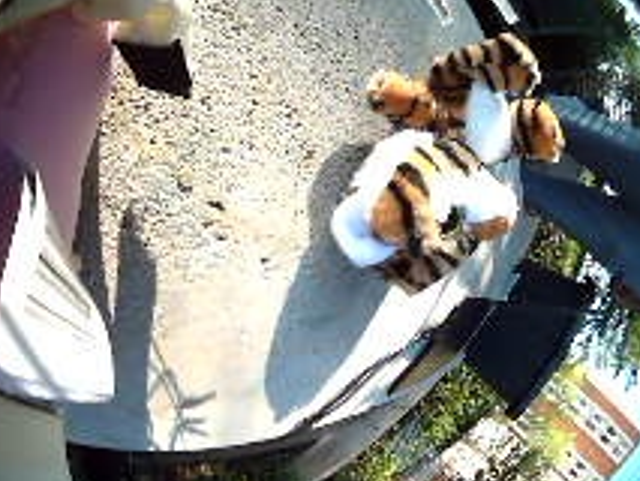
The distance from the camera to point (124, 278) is 0.086 m.
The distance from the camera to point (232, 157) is 0.095 m.
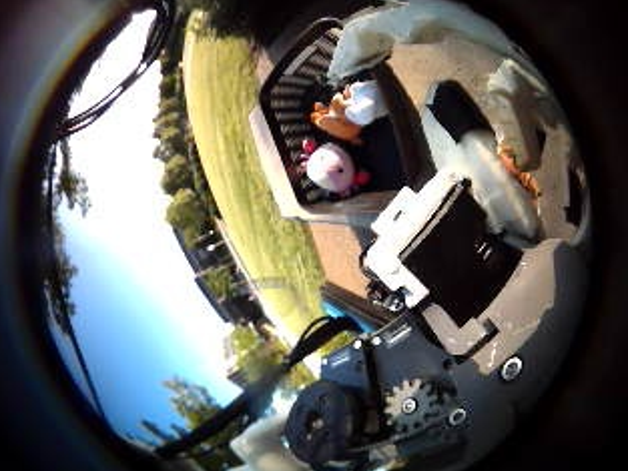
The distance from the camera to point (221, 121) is 2.282 m.
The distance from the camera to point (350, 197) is 0.377 m.
